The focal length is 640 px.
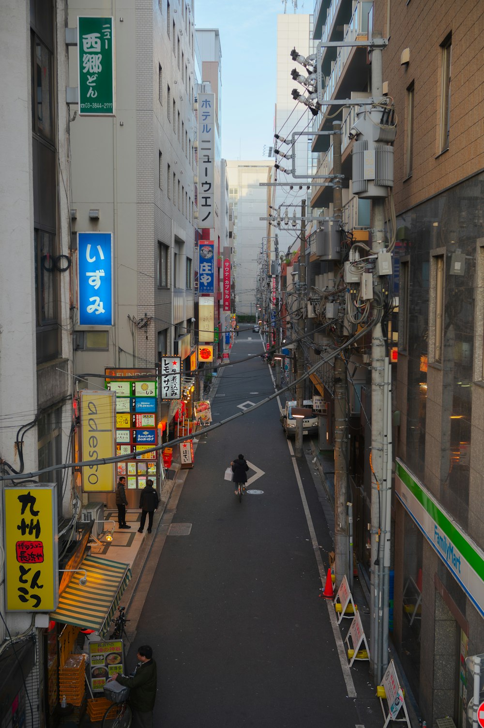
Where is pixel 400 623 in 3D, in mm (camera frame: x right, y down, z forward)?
(3256, 5336, 13102)

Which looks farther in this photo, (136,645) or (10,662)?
(136,645)

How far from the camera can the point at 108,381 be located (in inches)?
830

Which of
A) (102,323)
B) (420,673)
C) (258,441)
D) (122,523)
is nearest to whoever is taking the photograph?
(420,673)

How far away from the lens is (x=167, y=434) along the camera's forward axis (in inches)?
1047

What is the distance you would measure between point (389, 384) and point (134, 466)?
12.5 m

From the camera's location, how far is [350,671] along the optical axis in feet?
39.9

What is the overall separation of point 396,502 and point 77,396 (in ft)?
23.4

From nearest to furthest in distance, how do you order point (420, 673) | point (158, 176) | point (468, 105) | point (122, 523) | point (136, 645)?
point (468, 105) < point (420, 673) < point (136, 645) < point (122, 523) < point (158, 176)

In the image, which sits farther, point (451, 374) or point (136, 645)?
point (136, 645)

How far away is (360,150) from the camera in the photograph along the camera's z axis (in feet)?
36.8

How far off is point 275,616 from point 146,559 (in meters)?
4.73

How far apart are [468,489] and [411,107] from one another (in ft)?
27.2

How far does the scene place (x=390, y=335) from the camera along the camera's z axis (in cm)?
1462

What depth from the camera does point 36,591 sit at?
9.30 metres

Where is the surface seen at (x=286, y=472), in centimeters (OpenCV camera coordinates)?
(190, 465, 2728)

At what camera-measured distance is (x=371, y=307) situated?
39.7 feet

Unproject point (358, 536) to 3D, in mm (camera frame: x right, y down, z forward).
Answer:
(3361, 4989, 18359)

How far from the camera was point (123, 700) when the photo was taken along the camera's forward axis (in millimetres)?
9781

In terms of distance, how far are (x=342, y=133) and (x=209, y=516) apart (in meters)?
15.7

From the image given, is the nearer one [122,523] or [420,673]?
[420,673]

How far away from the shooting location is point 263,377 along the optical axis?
196ft

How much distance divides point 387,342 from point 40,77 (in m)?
8.03
